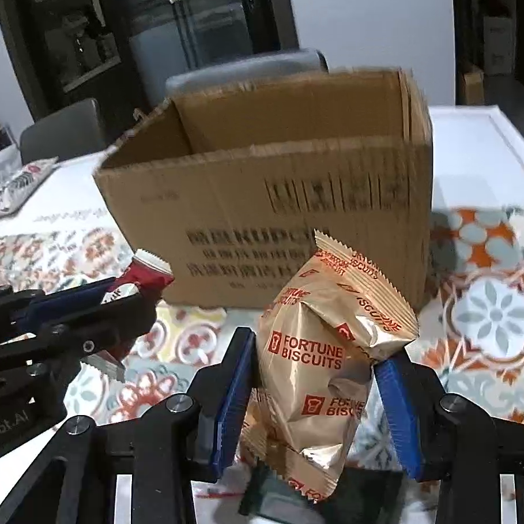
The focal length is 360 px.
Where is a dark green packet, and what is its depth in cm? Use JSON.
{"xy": [362, 510], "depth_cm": 16.7}
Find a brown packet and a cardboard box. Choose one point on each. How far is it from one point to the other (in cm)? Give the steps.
Brown packet: at (339, 317), depth ~ 9.8 cm
Cardboard box: at (224, 183), depth ~ 20.7 cm
Difference in the image plane ~ 8.3 cm
Depth difference = 20.7 - 9.8 = 10.9 cm
Distance = sqrt(difference in the image plane**2 + depth difference**2) = sqrt(8.3**2 + 10.9**2) = 13.7 cm
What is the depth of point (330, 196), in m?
0.205
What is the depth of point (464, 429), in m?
0.065
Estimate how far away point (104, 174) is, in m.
0.217
